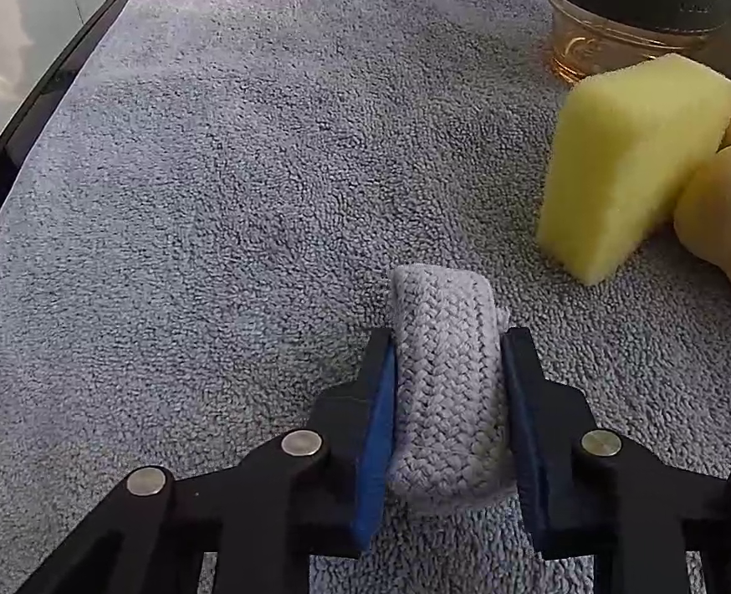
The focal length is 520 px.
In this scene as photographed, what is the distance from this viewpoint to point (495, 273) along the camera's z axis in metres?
0.151

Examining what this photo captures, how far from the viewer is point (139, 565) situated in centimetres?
5.6

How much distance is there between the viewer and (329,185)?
0.583ft

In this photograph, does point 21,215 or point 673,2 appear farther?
point 21,215

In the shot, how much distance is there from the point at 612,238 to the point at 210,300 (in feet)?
0.394

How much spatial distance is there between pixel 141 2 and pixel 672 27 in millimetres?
329

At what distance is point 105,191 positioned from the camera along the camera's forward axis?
18.9 cm

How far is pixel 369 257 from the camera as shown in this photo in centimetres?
15.9

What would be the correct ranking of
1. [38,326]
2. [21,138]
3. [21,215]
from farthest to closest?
[21,138]
[21,215]
[38,326]

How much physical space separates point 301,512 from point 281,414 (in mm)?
63

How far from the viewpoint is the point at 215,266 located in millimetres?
163

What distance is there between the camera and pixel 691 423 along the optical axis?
0.384 feet

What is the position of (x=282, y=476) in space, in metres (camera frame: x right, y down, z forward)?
(-0.013, 0.027, 0.075)

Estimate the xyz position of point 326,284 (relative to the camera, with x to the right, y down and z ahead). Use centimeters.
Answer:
(-1.2, -0.4, 15.5)

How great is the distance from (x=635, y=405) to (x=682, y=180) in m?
0.068

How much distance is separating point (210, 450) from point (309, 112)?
0.452 feet

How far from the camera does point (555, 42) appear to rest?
7.98 inches

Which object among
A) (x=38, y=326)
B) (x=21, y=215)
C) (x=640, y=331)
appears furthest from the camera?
(x=21, y=215)

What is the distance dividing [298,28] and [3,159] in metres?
0.176

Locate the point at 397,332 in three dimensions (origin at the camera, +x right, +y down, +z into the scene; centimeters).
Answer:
(0.7, 0.8, 11.6)

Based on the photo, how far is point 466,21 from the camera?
0.232 metres

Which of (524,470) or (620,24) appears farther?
(620,24)

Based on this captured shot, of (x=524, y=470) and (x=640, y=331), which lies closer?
(x=524, y=470)
